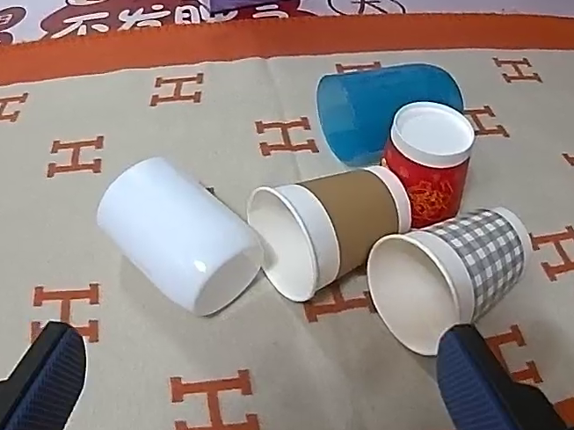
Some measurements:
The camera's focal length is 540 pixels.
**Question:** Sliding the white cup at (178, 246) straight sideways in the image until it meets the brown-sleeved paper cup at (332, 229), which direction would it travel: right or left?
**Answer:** Right.

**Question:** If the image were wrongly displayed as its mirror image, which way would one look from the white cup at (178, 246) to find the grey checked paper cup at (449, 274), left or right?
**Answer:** Left.

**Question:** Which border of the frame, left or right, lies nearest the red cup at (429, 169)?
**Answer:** Right.

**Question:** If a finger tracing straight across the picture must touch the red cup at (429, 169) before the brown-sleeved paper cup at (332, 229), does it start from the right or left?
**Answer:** Right.

